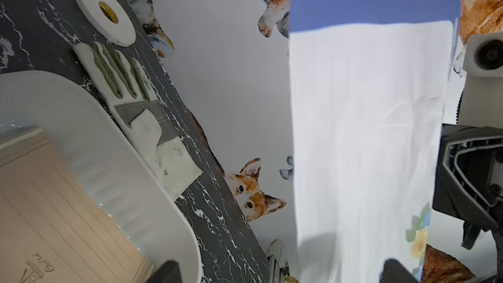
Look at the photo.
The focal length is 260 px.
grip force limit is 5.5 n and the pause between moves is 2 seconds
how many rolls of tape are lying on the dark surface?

just one

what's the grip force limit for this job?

5.5 n

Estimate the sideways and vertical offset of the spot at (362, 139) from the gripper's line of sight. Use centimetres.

3.2 to the right and 3.5 up

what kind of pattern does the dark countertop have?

white marble-like veins

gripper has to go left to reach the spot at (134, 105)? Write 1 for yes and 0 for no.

1

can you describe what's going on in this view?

a white cloth or paper-like piece with a blue band at one end hangs in front of the camera, above a dark marbled surface. a white tray with a brownish board in it sits on one side, near a roll of tape and a whitish item with grey-green strips. the pale backdrop is decorated with orange and white animal pictures, and some dark and white equipment shows at the edge.

